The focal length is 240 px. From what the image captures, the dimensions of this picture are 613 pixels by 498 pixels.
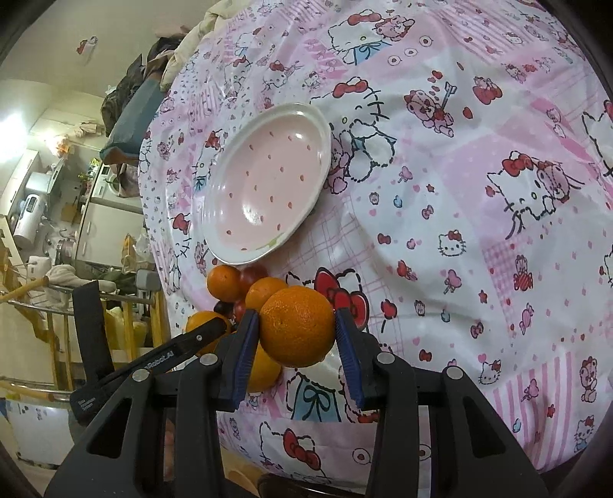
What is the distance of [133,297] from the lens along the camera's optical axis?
4.093 feet

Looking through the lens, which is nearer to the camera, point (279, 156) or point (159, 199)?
point (279, 156)

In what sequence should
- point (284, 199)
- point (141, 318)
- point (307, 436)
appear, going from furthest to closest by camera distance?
1. point (141, 318)
2. point (284, 199)
3. point (307, 436)

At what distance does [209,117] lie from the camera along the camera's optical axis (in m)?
0.42

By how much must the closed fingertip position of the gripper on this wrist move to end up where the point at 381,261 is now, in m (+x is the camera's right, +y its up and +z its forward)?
(0.055, 0.032, 0.022)

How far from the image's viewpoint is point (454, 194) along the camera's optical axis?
126 millimetres

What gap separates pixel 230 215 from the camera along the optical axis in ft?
0.97

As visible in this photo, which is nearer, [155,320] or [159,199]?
[159,199]

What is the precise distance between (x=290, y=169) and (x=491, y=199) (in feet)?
0.66

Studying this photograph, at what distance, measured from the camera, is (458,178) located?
12.9 cm

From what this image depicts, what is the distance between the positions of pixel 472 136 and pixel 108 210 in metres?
2.92

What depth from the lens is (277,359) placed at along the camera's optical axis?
10.8 cm

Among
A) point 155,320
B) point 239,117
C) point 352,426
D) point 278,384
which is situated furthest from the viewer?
point 155,320

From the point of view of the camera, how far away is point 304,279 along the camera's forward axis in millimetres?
207

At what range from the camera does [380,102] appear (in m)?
0.17

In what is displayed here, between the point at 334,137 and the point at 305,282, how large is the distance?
0.459 feet

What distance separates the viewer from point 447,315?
11.7 cm

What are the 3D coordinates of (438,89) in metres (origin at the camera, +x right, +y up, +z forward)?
(0.119, 0.139, 0.135)

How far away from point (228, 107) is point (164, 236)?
305 mm

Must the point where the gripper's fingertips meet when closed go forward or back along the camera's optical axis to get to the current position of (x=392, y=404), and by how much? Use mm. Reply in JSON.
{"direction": "back", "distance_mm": 75}

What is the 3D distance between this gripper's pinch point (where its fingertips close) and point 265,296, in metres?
0.07

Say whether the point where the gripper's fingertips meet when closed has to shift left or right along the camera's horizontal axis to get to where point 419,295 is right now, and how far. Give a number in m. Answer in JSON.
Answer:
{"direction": "right", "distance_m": 0.074}

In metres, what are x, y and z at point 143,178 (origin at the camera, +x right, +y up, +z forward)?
(-0.371, 0.185, 0.460)

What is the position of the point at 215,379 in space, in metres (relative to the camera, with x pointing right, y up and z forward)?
(-0.028, -0.042, 0.069)

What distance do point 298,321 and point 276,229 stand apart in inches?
5.81

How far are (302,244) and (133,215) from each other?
110.46 inches

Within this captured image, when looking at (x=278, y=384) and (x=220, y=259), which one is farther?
(x=220, y=259)
